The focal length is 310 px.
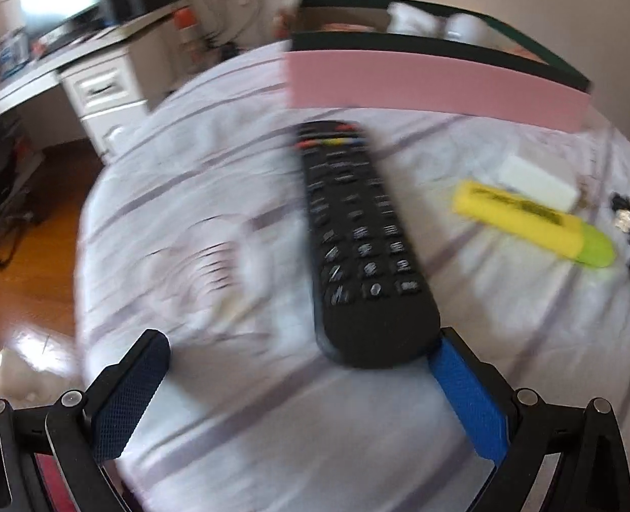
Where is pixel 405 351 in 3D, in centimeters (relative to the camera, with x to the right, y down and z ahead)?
(3.0, 3.1, 9.7)

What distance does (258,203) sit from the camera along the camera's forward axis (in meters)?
0.15

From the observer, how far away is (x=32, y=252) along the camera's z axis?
3.376 ft

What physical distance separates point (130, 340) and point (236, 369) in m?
0.05

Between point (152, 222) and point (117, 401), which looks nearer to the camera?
point (117, 401)

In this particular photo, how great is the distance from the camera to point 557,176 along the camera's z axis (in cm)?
13.8

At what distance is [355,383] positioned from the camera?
100 mm

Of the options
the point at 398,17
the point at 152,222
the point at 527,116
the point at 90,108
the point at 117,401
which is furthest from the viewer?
the point at 90,108

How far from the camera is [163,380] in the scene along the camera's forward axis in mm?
100

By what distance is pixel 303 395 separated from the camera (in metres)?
0.10

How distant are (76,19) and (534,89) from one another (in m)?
1.65

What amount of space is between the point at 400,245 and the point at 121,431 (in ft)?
0.39

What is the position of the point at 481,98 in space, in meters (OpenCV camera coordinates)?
(0.132, -0.120, 0.196)

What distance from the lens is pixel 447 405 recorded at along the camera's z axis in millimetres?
92

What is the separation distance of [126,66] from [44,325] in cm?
96.9

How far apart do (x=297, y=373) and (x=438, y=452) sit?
0.06 metres

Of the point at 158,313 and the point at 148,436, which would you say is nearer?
the point at 148,436

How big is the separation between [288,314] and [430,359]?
55mm

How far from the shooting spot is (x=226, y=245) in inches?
5.29

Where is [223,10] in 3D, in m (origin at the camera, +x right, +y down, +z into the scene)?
(-0.356, -0.995, 0.942)

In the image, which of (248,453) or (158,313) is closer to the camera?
(248,453)

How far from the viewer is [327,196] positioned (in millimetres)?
139

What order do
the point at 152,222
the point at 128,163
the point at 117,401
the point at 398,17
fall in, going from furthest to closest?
the point at 398,17, the point at 128,163, the point at 152,222, the point at 117,401
